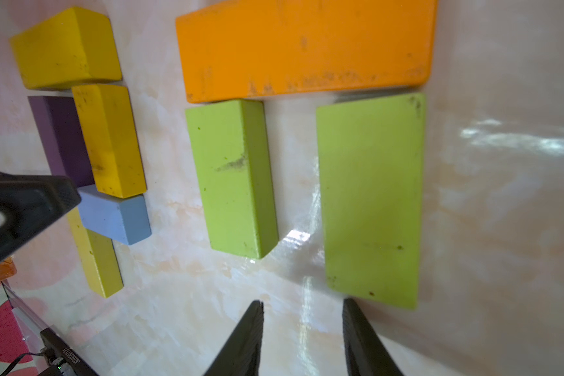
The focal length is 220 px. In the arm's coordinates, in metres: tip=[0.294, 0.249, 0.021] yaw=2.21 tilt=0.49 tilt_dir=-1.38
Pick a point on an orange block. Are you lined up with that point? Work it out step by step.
Orange block: pixel (304, 47)
Where the gripper would land: (310, 297)
Offset right in the picture ≈ 0.002 m
Offset up in the picture ≈ 0.095 m
Picture right, in the arm's axes = (cos(yaw), sin(yaw)) = (cos(2.21), sin(2.21)) = (-0.597, 0.803)
Picture up, in the arm's axes = (-sin(yaw), cos(yaw)) = (-0.803, -0.597)
Move = offset right · picture right + offset up · picture up = 0.002 · (-0.597, 0.803) + 0.095 · (-0.803, -0.597) = (-0.077, -0.055) m
Goal = tip + move = (0.294, 0.249) + (-0.077, -0.055) = (0.217, 0.194) m
Length of the move = √((-0.077)² + (-0.055)²) = 0.095 m
Lined up (within 0.02 m)? 0.095 ≥ 0.02, so no
